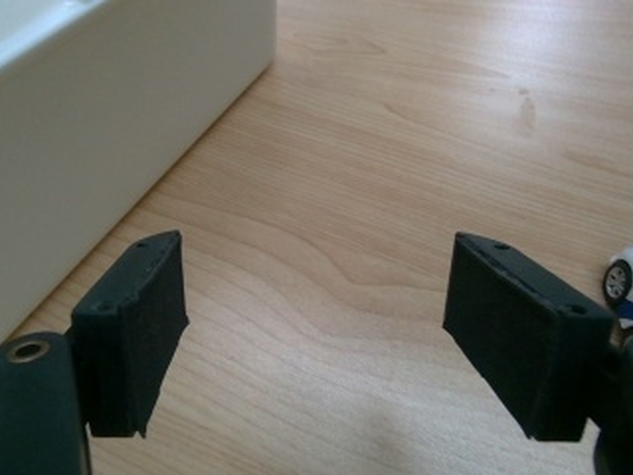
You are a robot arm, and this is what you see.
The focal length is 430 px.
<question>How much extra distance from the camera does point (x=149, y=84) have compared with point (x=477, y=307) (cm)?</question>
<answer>7.1</answer>
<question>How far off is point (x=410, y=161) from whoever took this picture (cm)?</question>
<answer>21.5</answer>
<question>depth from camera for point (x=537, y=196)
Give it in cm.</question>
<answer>20.3</answer>
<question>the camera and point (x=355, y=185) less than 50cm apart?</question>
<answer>Yep</answer>
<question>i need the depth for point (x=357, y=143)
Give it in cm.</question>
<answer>22.2</answer>
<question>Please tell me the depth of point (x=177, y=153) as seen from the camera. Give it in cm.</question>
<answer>20.4</answer>
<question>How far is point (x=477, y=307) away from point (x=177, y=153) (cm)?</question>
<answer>16.1</answer>
